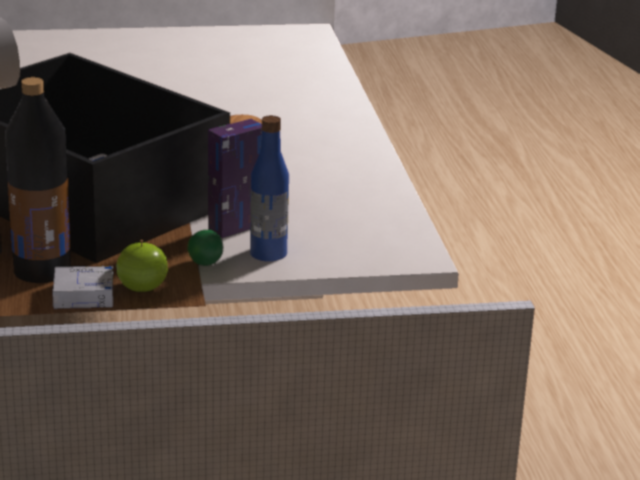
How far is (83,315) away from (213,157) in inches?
52.40

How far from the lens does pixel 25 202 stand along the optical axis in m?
2.278

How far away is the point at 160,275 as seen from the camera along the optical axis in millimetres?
2300

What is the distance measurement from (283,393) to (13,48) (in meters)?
0.576

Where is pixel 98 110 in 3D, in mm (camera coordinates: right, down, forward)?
(-396, -232, 2746)

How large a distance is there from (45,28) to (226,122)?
0.992 m

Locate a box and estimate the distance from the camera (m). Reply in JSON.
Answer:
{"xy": [231, 175], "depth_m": 2.455}

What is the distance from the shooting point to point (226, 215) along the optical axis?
2.481m

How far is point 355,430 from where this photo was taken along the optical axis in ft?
6.901

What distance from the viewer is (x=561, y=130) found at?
4825 millimetres

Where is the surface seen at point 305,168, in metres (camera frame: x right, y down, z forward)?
(-0.026, -0.128, 2.755)

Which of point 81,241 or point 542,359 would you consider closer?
point 81,241

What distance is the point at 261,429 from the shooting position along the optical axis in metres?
2.077

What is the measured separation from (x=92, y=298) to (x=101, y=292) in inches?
0.66

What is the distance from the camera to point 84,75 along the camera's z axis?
2740 mm

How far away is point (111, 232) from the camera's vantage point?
240.4cm

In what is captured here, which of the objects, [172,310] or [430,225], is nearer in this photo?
[430,225]

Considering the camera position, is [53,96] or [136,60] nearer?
[53,96]
